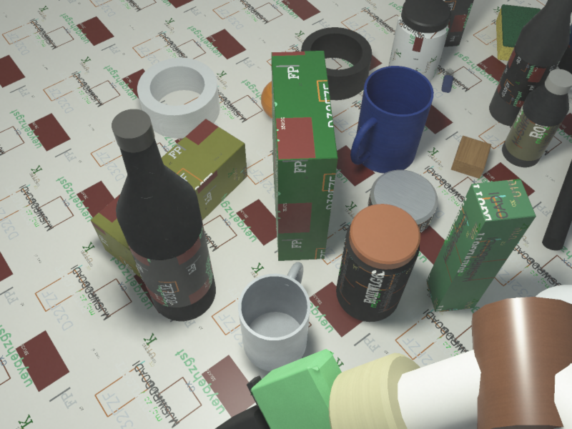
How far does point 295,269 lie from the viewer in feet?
2.08

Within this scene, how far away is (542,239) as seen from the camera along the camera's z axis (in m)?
0.75

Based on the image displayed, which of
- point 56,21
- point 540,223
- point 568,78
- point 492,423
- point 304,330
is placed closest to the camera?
point 492,423

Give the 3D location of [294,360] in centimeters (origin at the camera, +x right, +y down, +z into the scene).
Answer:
(0.9, 15.8, 64.7)

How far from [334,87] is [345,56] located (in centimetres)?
8.9

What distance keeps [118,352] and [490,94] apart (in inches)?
25.06

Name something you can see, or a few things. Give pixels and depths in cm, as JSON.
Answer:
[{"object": "jar", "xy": [421, 36], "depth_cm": 81.4}, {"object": "bottle", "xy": [162, 224], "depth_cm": 52.5}, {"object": "box", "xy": [479, 243], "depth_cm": 56.2}]

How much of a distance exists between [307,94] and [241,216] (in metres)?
0.22

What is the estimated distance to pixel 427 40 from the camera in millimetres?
816

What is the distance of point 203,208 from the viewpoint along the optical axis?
0.75 m

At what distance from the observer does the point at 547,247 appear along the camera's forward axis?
2.442ft

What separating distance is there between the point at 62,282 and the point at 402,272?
1.333ft

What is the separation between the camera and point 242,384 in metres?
0.65

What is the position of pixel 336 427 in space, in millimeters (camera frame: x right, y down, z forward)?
(29, 123, 344)

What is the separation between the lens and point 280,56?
0.64 meters

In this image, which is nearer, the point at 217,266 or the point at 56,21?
the point at 217,266

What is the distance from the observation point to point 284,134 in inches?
22.79

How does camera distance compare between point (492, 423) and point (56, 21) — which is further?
point (56, 21)
